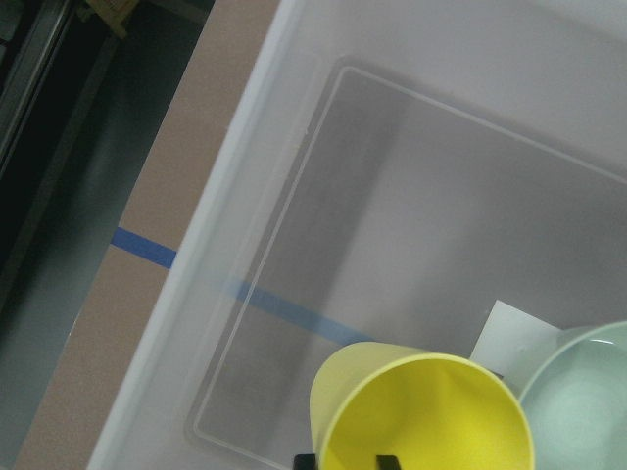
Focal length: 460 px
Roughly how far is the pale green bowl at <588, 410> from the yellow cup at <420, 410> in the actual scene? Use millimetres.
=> Around 97 mm.
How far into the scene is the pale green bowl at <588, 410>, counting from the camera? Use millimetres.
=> Roughly 237 mm from the viewpoint.
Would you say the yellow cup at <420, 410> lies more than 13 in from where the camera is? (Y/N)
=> N
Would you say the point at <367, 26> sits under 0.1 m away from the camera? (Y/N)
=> N
